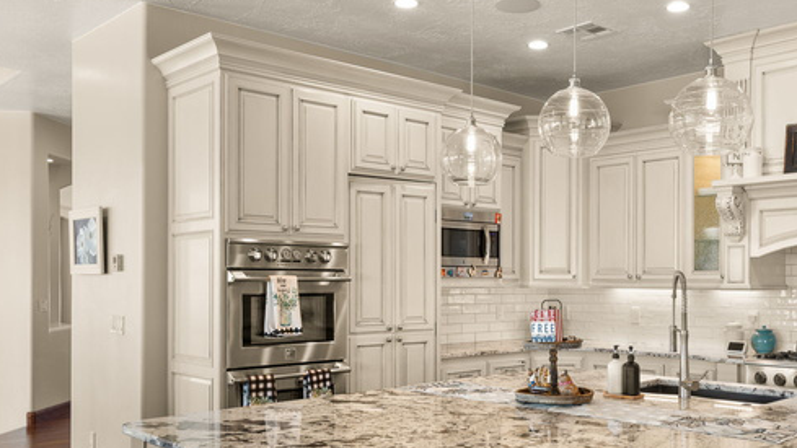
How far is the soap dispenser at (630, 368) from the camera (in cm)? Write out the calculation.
Edges: (631, 346), (630, 396)
True size ≈ 20.0 cm
Size in the image = sqrt((631 - 630)^2 + (396 - 346)^2) = 50 px
Focal length ≈ 790 px
Depth = focal length * true size / size in the image = 790 * 20.0 / 50 = 316.0 cm
